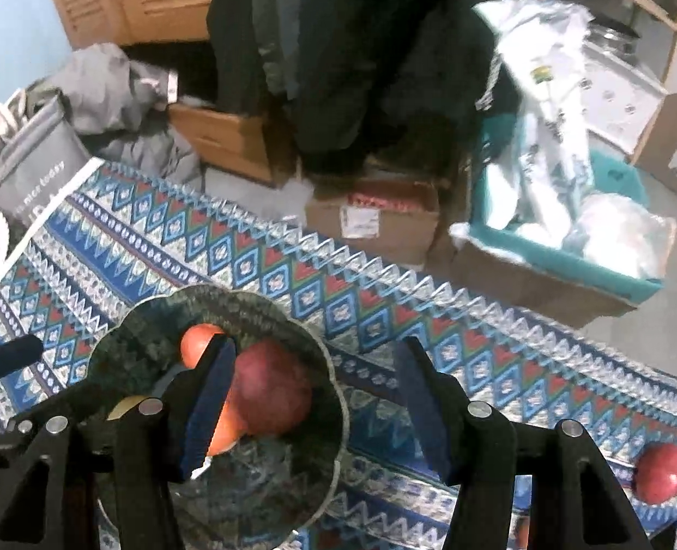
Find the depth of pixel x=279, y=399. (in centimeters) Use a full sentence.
Pixel x=279, y=399 sits 21.7 cm from the camera.
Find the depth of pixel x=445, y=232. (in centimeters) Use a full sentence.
Pixel x=445, y=232 sits 61.8 cm from the camera.
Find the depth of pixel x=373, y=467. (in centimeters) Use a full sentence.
Pixel x=373, y=467 sits 23.3 cm from the camera.
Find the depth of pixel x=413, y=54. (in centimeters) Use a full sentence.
Pixel x=413, y=54 sits 42.0 cm from the camera.
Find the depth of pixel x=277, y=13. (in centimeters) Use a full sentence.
Pixel x=277, y=13 sits 35.9 cm from the camera.
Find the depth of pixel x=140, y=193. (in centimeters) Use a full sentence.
Pixel x=140, y=193 sits 37.1 cm from the camera.
